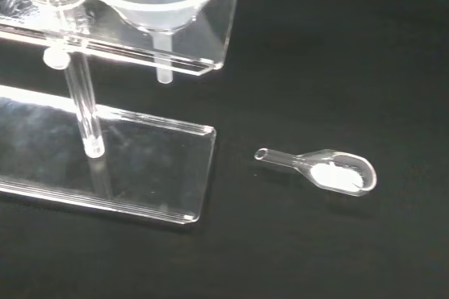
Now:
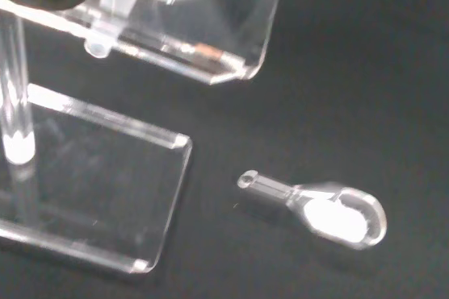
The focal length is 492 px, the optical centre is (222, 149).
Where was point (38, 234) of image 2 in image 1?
[113, 203]
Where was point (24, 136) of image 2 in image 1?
[96, 138]
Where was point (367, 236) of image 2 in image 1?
[362, 186]
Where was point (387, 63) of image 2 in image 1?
[373, 51]
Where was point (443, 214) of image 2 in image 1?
[429, 164]
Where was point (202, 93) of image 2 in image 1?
[221, 93]
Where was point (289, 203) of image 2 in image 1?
[297, 168]
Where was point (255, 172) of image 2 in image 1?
[266, 148]
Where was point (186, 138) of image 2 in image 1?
[211, 128]
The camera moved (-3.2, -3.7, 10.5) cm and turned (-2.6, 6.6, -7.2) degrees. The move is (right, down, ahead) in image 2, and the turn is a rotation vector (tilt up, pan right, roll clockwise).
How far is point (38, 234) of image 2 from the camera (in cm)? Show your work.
Match in image 1: (113, 203)
Lens distortion: small
Corrected for the turn = (113, 203) rotated by (2.6, -6.6, 7.2) degrees = (48, 164)
Shift in y = 164 - 234 = -70 px
Pixels from centre = 164 - 149 = 15 px
Depth = (focal length * move down - pixels from centre * move ahead) / shift = (492 * (-3.7) - 15 * 10.5) / (-70) = (-1820.4 - 157.5) / (-70) = -1977.9 / (-70) = 28.3 cm
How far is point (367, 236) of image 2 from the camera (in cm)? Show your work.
Match in image 1: (362, 186)
Lens distortion: small
Corrected for the turn = (362, 186) rotated by (2.6, -6.6, 7.2) degrees = (298, 176)
Shift in x = 298 - 367 = -69 px
Pixels from centre = 298 - 222 = 76 px
Depth = (focal length * move right - pixels from centre * move ahead) / shift = (492 * (-3.2) - 76 * 10.5) / (-69) = (-1574.4 - 798) / (-69) = -2372.4 / (-69) = 34.4 cm
